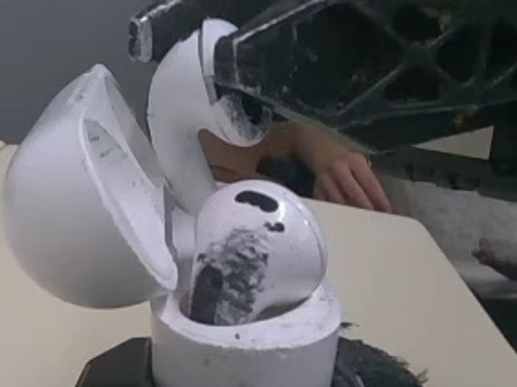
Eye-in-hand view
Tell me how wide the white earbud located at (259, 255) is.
~1.4 cm
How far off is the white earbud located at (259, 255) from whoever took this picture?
~7.3 cm
